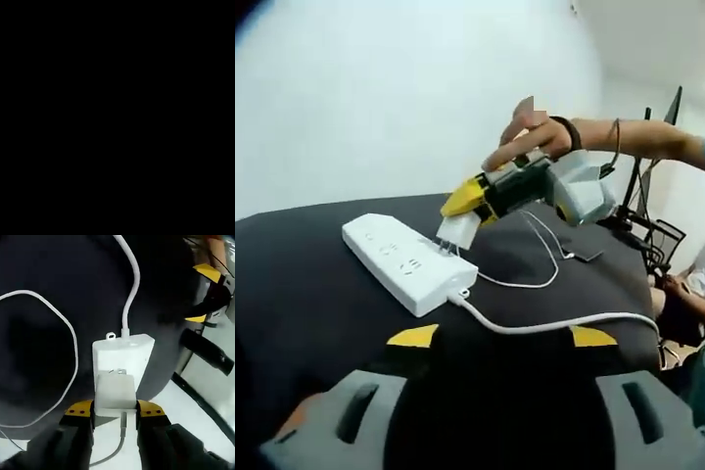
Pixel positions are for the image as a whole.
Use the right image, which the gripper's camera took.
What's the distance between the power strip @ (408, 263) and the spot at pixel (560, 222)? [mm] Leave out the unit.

586

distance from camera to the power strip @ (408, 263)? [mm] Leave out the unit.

226

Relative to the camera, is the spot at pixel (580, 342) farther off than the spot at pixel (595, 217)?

no

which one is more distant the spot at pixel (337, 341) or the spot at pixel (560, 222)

spot at pixel (560, 222)

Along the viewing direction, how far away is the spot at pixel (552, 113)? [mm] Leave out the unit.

1026

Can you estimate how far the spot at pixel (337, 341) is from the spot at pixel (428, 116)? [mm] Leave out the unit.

597

